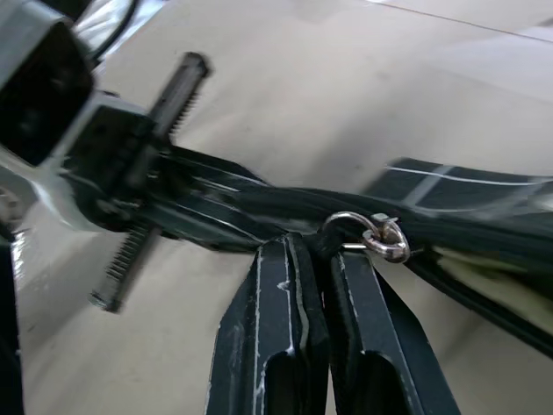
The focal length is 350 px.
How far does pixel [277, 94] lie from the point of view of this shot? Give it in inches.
9.8 in.

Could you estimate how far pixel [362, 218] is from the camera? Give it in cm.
8.8 cm.

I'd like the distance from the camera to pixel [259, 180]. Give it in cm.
11.5 cm.

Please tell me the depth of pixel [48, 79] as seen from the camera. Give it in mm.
113 mm.

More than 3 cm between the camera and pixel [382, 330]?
Yes.

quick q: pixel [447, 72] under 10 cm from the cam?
No.

